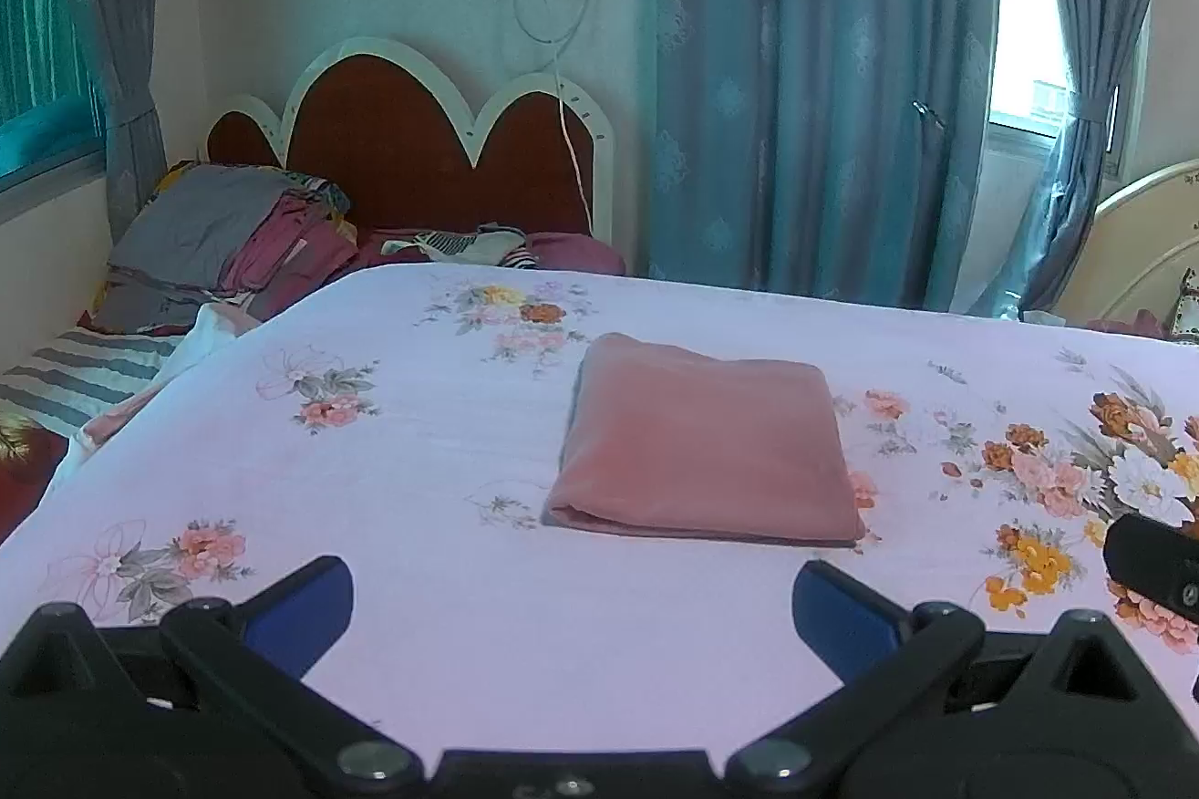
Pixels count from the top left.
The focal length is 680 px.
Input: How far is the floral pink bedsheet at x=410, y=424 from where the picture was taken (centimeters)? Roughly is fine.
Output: Looks like 67 cm.
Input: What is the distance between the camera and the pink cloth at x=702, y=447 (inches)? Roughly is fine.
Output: The depth is 24 in.
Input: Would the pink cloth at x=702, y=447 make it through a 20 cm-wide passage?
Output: No
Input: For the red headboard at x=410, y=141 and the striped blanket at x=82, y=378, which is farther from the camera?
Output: My answer is the red headboard.
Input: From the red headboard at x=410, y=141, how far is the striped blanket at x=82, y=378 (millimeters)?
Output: Roughly 1147 mm in a straight line.
